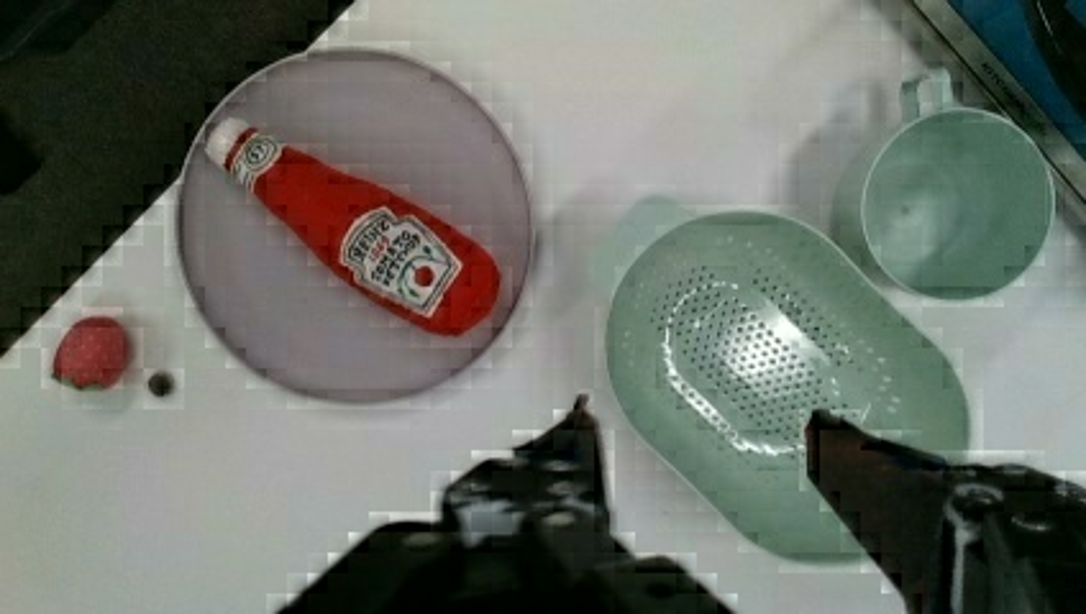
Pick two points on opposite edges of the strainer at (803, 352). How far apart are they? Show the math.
True size ≈ 17.5 cm
Edges: (681, 475), (873, 284)
Apparent size = sqrt((873 - 681)^2 + (475 - 284)^2) = 271 px
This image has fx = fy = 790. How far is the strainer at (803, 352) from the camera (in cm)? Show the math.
Depth = focal length * true size / apparent size = 790 * 17.5 / 271 = 51.0 cm
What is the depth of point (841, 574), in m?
0.583
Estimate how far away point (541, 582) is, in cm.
9.9
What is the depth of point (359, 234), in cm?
51.7
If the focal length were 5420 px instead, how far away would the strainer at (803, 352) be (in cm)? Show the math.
Depth = focal length * true size / apparent size = 5420 * 17.5 / 271 = 350.0 cm
